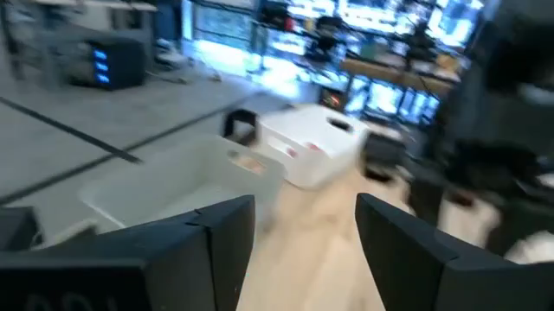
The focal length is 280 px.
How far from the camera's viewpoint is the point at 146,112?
257.3cm

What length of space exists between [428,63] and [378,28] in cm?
185.6

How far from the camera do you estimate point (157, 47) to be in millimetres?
3801

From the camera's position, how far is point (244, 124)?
2.044 feet

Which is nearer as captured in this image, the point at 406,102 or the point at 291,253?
the point at 291,253

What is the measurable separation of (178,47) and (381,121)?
3290 millimetres

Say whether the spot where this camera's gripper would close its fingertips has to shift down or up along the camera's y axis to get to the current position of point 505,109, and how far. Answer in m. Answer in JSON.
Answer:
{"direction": "up", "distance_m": 0.049}

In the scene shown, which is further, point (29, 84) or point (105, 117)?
point (29, 84)

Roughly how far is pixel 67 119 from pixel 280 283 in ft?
8.60

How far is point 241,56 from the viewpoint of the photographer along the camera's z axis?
457.7 cm

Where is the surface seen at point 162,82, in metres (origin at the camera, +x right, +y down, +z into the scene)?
(-1.415, -0.913, 3.364)

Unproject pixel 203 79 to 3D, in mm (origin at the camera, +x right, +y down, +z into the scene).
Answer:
(-1007, -1040, 3714)

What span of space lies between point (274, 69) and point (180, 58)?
1.38 meters

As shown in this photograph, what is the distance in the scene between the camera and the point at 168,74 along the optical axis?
352.4 cm

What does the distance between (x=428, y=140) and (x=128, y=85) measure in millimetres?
3146

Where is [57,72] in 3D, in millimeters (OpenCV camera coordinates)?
(-2162, -830, 2700)

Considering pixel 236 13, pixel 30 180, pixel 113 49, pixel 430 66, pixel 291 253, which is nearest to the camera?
pixel 291 253

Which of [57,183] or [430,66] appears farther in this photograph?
[430,66]

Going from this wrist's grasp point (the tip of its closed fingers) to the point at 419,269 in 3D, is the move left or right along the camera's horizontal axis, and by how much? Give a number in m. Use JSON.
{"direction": "right", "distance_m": 0.023}

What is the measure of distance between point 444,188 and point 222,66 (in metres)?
4.25

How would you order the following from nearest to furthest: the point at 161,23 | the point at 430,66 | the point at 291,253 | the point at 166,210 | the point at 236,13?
1. the point at 291,253
2. the point at 166,210
3. the point at 430,66
4. the point at 161,23
5. the point at 236,13

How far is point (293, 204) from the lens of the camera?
0.43 meters

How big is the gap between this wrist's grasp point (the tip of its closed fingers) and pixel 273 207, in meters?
0.27

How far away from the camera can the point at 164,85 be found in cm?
331.4

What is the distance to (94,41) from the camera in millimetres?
2670

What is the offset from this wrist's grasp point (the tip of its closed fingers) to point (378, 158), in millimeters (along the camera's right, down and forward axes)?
(74, -19, 129)

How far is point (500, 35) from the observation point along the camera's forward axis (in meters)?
0.20
